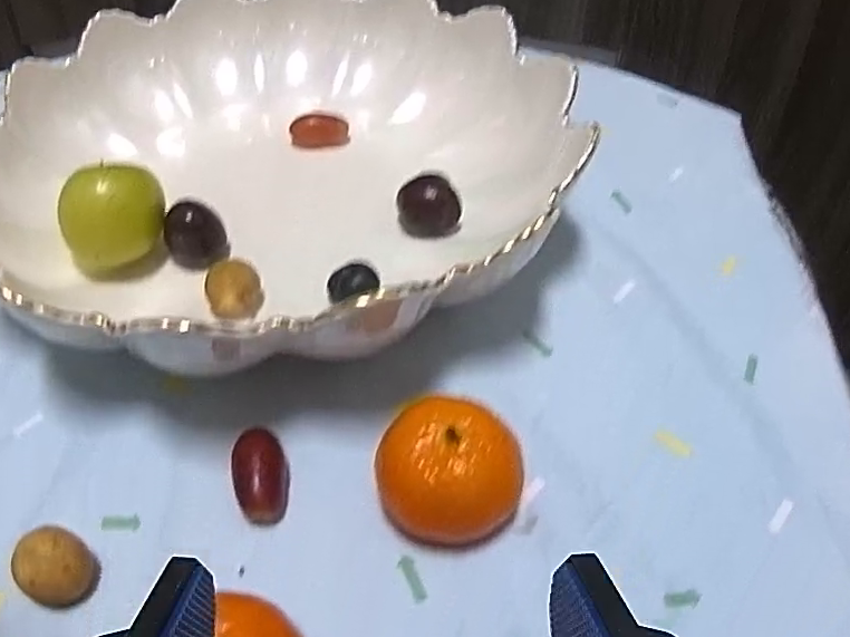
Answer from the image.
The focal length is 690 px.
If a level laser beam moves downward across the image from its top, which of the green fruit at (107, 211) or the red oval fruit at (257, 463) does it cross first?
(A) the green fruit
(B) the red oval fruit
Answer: (A)
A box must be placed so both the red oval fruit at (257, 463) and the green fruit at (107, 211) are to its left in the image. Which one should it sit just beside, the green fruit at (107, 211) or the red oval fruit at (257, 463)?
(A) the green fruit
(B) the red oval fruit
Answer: (B)
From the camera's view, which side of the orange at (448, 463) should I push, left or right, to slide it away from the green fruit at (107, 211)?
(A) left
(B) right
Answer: (A)
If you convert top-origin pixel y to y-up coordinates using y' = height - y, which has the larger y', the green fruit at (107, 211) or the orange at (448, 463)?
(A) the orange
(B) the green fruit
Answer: (B)
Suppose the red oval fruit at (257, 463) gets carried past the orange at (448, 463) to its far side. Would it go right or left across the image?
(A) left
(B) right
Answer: (B)
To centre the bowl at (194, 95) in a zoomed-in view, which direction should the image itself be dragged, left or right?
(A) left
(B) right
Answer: (B)
